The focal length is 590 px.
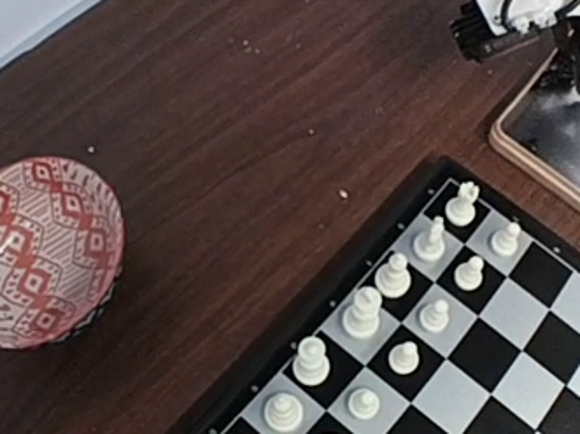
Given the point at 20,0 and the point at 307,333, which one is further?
the point at 20,0

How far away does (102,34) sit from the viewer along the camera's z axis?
46.1 centimetres

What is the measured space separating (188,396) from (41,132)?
0.758 feet

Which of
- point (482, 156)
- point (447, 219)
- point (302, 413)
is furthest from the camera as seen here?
point (482, 156)

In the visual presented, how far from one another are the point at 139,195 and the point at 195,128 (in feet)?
0.207

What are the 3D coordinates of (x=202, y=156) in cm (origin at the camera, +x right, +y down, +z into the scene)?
(-5.9, -4.1, 39.4)

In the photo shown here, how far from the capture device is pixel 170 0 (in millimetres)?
477

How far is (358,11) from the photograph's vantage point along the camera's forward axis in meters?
0.460

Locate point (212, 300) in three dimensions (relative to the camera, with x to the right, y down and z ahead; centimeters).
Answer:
(-4.5, 4.9, 34.3)

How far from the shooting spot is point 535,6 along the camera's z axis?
0.309 m

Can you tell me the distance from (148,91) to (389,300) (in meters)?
0.236

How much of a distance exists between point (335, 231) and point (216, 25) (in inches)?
8.22

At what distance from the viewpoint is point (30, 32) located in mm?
480

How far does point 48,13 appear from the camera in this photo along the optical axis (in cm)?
48.3

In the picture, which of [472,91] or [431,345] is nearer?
[431,345]

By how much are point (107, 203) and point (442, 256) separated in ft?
0.632

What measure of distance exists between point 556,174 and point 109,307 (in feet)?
0.981

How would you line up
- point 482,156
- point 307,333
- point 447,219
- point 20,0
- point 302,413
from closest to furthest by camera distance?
point 302,413, point 307,333, point 447,219, point 482,156, point 20,0

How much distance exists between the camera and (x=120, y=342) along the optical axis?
331 millimetres

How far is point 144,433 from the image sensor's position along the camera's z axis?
30.5 cm

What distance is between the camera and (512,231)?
318mm

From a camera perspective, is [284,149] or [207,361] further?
[284,149]

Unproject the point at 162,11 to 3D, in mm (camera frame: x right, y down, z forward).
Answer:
(-106, -175, 470)
